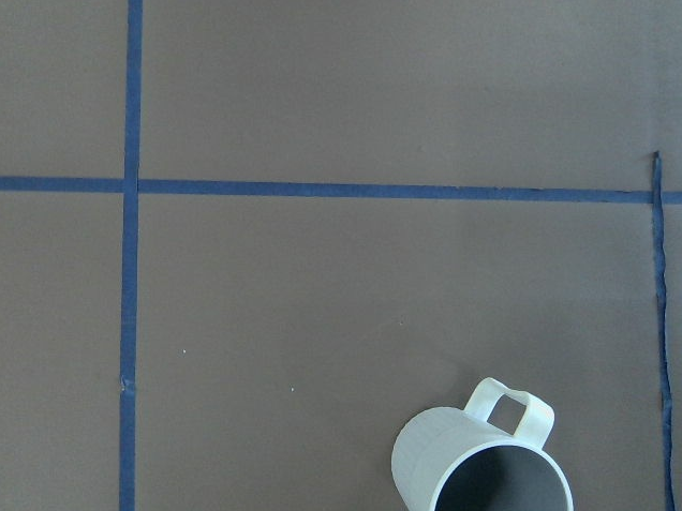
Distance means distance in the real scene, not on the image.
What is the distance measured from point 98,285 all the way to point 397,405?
0.224 meters

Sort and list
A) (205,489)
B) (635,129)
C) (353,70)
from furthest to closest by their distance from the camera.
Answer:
(635,129) → (353,70) → (205,489)

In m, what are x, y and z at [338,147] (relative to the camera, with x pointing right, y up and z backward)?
(-0.002, 0.079, -0.366)

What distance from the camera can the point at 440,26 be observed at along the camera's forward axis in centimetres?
38.3

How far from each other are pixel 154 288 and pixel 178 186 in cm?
7.2

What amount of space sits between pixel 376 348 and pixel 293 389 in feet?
0.216

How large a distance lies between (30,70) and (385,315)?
0.299m

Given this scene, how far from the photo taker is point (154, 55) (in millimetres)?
352

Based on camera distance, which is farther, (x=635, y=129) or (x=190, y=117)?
(x=635, y=129)

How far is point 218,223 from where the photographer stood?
35.1 centimetres

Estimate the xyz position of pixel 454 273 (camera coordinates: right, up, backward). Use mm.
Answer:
(84, -14, -372)

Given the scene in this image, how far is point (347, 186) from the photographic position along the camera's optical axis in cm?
36.5

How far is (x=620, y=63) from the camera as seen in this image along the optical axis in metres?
0.402

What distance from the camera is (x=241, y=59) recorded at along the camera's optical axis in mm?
360

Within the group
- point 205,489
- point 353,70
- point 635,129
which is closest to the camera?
point 205,489

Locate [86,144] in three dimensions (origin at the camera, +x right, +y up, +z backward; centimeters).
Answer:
(-17.5, 7.7, -34.2)

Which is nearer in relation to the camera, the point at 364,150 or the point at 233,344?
the point at 233,344

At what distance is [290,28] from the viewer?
36.6cm

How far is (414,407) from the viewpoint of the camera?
0.360m

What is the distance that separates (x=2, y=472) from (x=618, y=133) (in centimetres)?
50.7

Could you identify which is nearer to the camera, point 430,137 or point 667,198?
point 430,137

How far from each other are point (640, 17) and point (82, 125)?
1.448ft

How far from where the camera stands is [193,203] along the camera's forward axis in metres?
0.349
